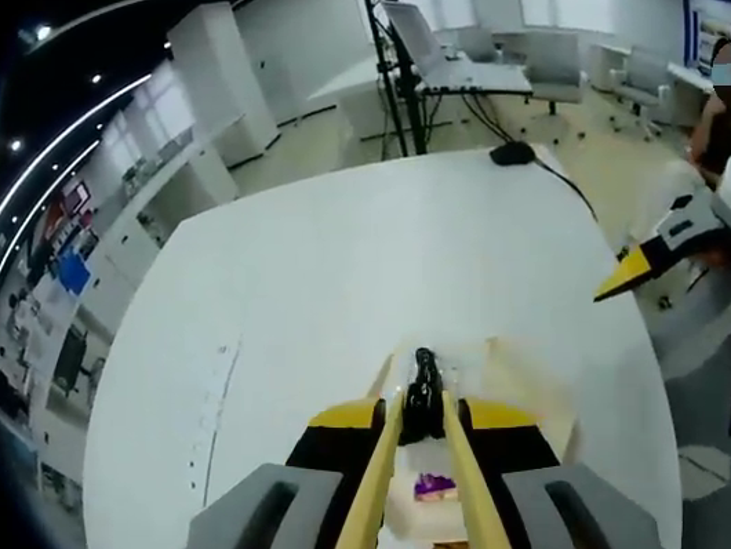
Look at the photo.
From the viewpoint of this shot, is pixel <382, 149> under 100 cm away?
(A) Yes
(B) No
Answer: (B) No
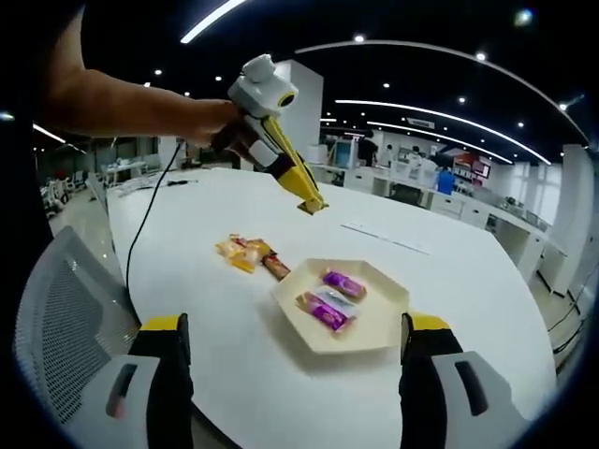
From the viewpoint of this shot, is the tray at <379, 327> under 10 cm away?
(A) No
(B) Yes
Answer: (A) No
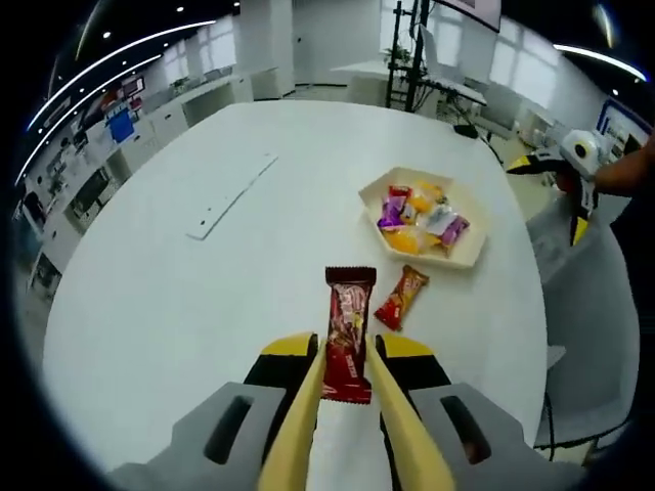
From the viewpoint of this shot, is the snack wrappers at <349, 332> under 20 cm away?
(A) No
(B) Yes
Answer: (B) Yes
